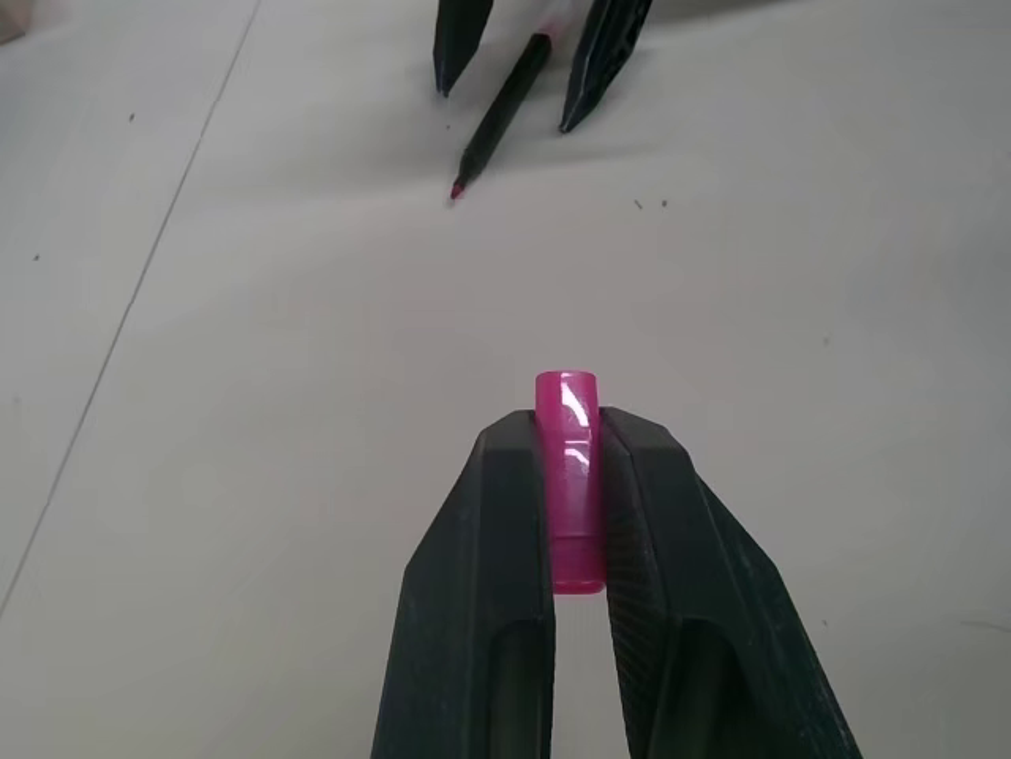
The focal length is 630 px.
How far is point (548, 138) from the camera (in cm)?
27.0
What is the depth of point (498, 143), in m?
0.268
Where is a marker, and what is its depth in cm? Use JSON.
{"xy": [479, 151], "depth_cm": 26.2}
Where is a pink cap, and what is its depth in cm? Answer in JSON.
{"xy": [566, 394], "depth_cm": 9.6}
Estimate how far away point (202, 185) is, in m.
0.323
